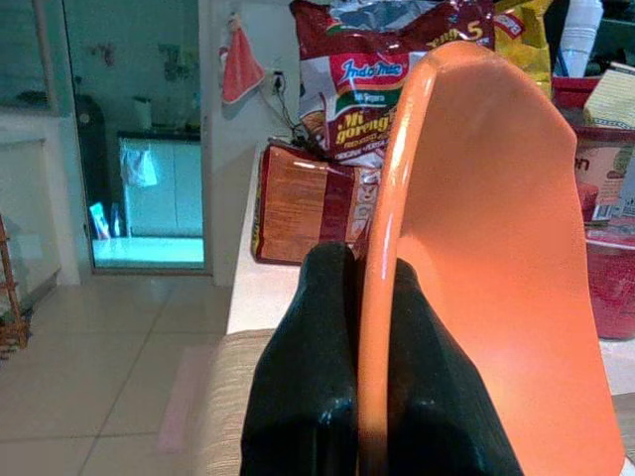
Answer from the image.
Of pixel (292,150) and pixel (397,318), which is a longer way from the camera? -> Pixel (292,150).
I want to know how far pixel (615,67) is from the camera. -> 42.0 centimeters.
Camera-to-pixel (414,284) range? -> 7.6 centimeters.
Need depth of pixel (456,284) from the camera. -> 17.3 centimeters.
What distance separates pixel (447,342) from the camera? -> 6.3 centimeters.
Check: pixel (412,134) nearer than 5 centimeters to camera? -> No.
